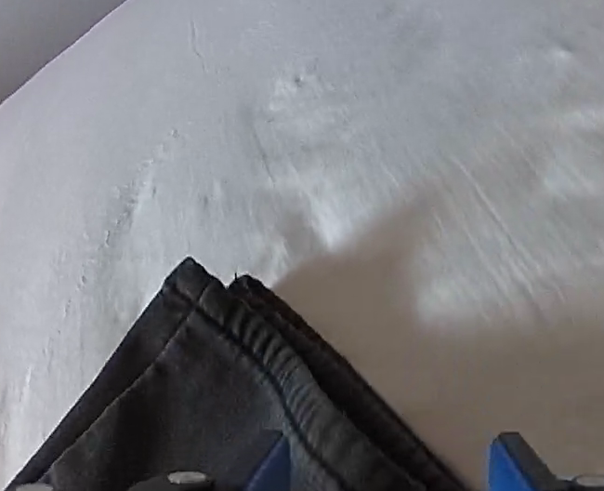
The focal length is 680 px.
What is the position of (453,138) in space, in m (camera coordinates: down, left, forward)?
(-0.054, -0.075, 0.339)

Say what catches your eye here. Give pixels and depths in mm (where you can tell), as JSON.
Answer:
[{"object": "sheet", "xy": [589, 75], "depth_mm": 316}, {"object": "jeans", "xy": [255, 391]}]

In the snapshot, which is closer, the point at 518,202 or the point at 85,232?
the point at 518,202

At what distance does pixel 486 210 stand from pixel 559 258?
4.7 cm

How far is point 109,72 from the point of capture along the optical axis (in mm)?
731

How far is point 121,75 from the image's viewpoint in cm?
70.2

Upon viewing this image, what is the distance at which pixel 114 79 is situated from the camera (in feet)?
2.296

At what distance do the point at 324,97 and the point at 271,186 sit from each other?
2.97 inches

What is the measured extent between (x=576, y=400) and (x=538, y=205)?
0.095 m

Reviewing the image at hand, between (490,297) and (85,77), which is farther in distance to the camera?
(85,77)

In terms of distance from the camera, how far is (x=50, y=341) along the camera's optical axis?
0.430 m

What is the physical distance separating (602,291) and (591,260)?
1.5 centimetres

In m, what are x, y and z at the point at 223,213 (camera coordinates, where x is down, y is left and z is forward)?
(-0.019, 0.046, 0.408)

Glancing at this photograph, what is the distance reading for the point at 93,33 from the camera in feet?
2.986

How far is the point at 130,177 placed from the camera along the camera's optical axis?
20.29 inches

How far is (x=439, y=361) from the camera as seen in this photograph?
0.258 metres

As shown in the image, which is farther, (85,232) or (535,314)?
(85,232)

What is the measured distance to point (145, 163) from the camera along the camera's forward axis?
1.701ft
